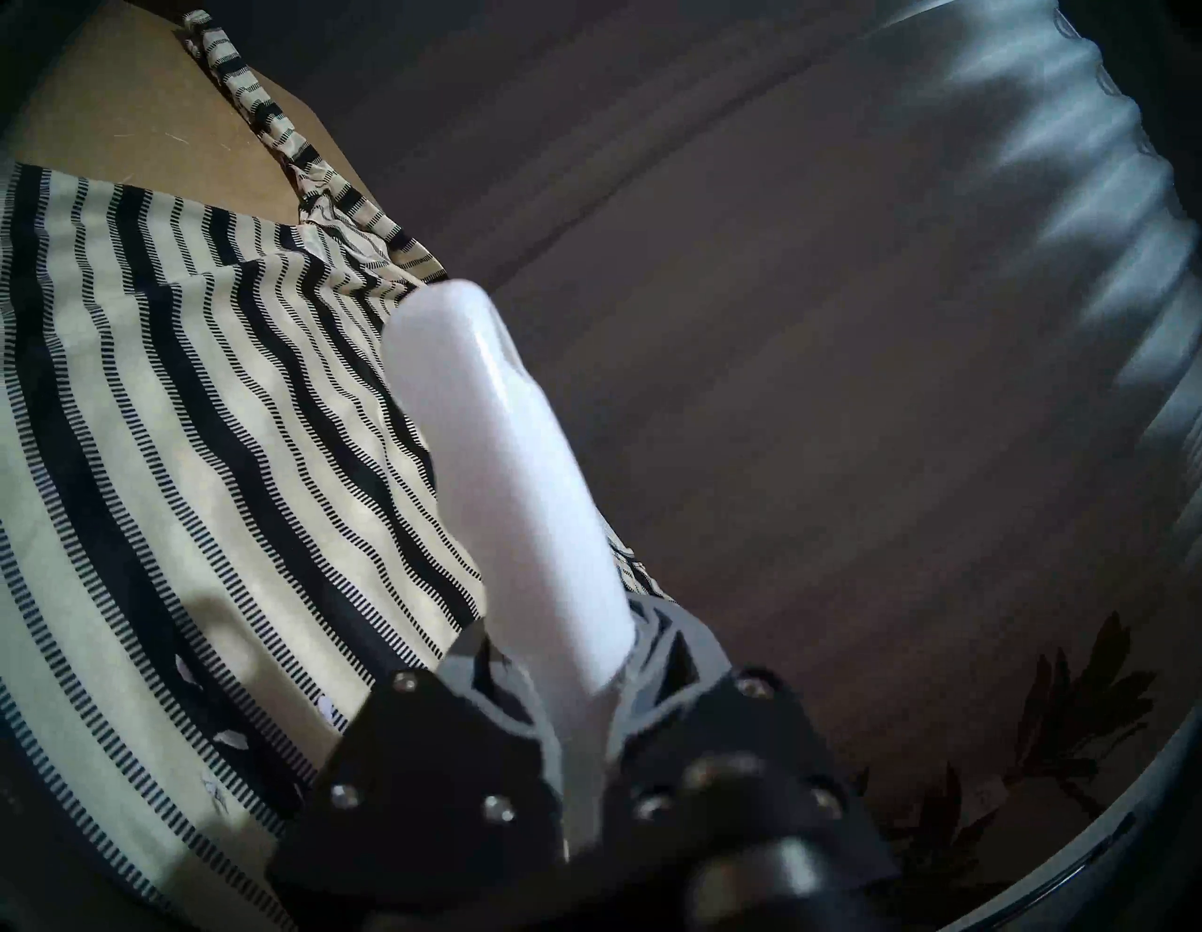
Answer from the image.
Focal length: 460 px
> From this photo, how wide is the white roller handle near column 515, row 500 in centimeters? Leave out the unit.
2.9
> Okay, and how long is the white roller handle near column 515, row 500 in centimeters? Leave out the unit.
9.1
